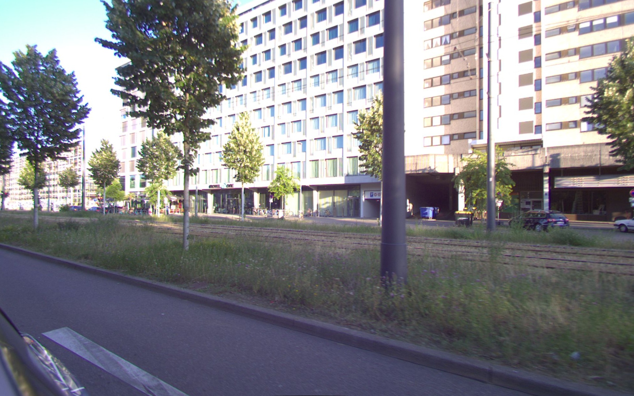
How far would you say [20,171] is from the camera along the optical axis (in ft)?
146

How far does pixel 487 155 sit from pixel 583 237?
4483mm

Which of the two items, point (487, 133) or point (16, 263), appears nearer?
point (16, 263)

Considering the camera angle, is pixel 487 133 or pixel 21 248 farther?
pixel 487 133

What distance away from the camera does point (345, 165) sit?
136ft

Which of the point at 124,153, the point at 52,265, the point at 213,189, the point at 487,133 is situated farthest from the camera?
the point at 124,153

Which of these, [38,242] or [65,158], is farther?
[65,158]

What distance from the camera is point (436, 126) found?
153 feet

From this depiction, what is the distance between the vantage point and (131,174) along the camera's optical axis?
74732mm

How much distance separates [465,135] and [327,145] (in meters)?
18.8

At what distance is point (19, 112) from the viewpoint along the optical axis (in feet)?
40.4

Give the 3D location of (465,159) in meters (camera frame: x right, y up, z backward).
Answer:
(12.69, 2.97, -27.21)

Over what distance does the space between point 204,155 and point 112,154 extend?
2357 centimetres

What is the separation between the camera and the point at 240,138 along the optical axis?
21.3m

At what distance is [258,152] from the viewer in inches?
910

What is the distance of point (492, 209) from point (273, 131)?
3790 centimetres

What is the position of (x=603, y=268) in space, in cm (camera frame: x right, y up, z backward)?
(583, -140, -660)

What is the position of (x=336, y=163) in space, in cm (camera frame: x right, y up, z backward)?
(319, 411, -4205)

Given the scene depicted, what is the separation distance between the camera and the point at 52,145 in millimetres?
13489

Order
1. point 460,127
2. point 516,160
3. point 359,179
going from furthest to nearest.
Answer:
1. point 460,127
2. point 359,179
3. point 516,160

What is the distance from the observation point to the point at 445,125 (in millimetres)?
45813

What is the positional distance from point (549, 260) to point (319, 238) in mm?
7321

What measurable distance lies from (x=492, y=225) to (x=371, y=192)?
28.2m
